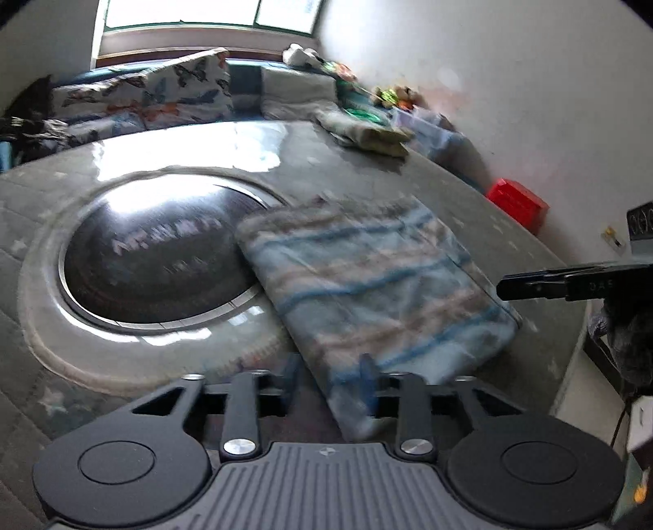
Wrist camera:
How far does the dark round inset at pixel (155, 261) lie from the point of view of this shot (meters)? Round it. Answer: I'd say 0.24 m.
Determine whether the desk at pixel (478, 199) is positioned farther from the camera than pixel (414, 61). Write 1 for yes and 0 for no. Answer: 0
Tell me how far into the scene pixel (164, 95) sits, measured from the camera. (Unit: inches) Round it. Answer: Around 54 in.
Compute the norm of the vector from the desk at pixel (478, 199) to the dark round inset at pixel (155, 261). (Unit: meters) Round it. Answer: Close to 0.60 m.
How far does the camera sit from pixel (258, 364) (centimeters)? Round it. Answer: 19 cm, roughly.
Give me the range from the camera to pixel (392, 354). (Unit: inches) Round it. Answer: Pixel (392, 354) sits about 8 in away.
